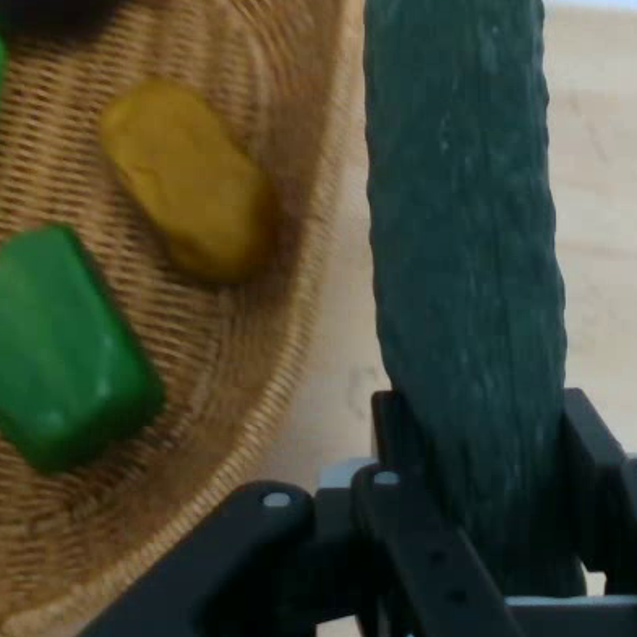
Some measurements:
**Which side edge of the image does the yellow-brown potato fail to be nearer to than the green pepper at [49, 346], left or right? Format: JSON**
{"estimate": "left"}

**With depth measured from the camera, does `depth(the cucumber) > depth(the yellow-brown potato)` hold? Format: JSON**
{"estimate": "no"}

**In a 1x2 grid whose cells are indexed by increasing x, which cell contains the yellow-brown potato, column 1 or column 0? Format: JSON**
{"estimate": "column 0"}

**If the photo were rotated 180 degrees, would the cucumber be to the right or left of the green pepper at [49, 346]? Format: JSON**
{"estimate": "left"}

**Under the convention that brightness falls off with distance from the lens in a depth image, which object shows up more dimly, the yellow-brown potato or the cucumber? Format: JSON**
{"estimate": "the yellow-brown potato"}

